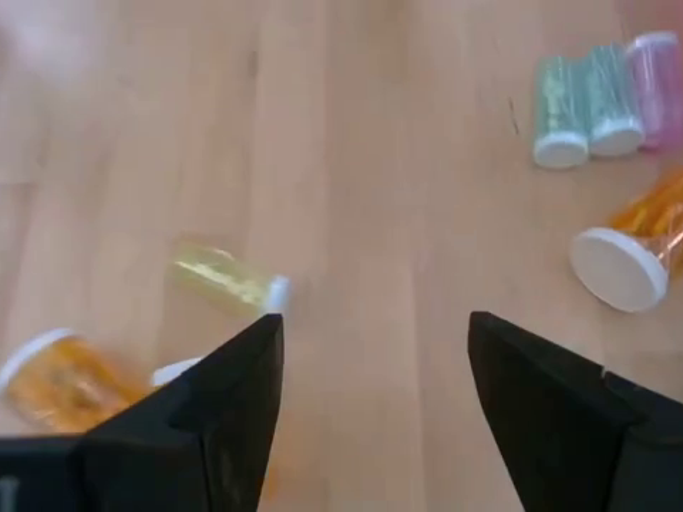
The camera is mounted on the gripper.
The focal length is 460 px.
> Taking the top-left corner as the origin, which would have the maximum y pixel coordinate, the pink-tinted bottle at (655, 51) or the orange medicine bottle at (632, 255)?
the orange medicine bottle
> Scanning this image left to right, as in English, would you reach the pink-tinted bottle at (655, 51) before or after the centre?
after
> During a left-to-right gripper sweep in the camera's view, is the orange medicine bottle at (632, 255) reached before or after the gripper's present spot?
after
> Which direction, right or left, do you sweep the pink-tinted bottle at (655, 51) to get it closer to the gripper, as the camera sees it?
left
